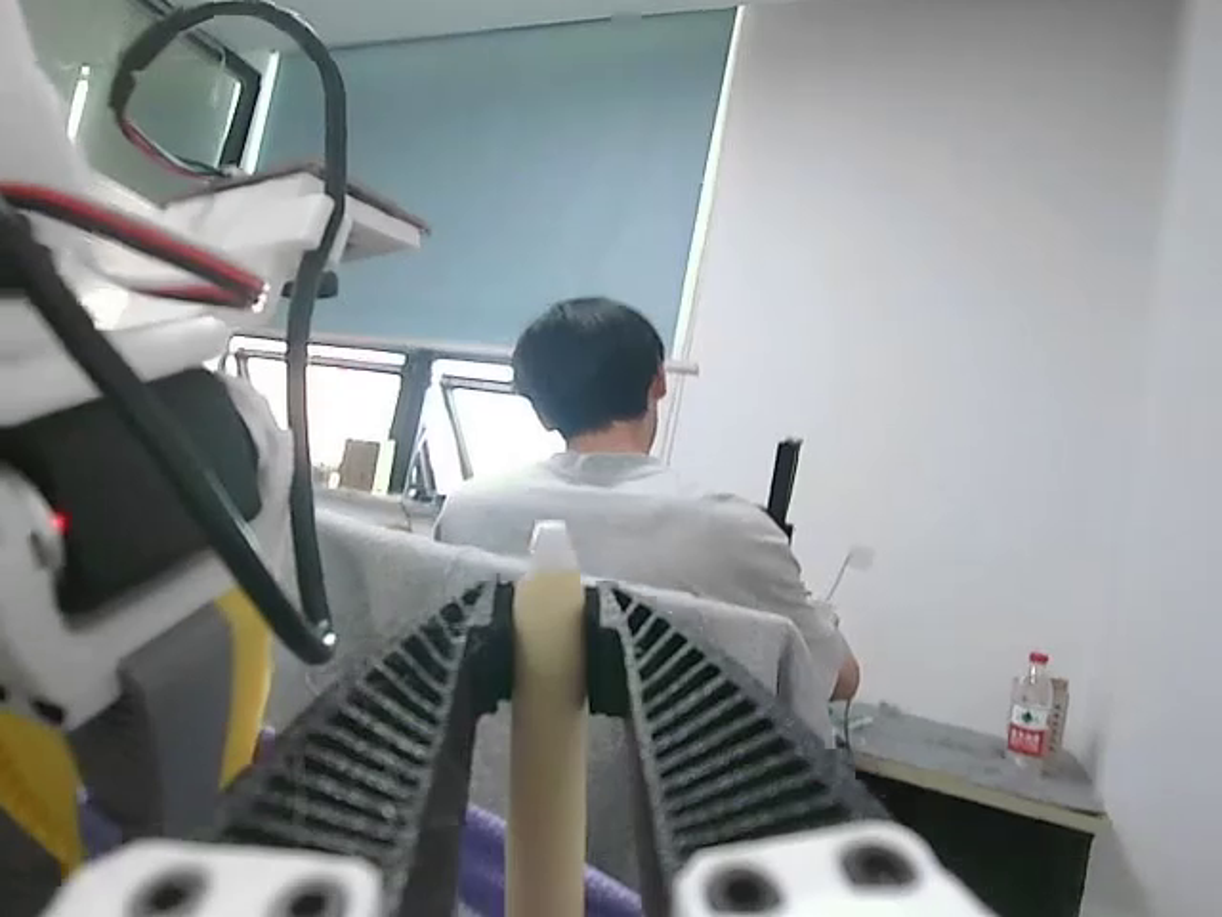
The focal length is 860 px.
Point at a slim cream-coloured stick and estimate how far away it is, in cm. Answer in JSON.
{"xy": [545, 858], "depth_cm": 13.4}
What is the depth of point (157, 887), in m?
0.068
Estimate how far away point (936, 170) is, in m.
2.354
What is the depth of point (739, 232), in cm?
256.2
